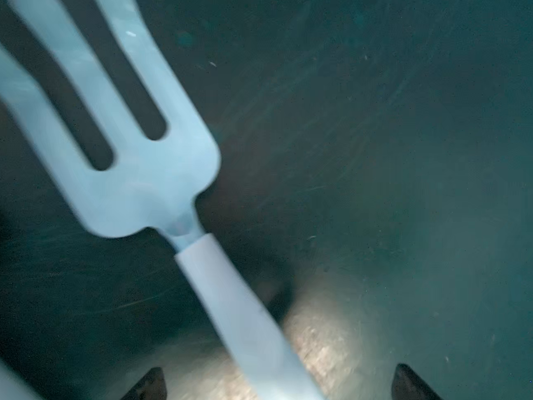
Operator: How far is the pale blue plastic rake seen at (144, 184) from the end effector fingertips in inches? No need to be exact. Number only.
Robot: 4
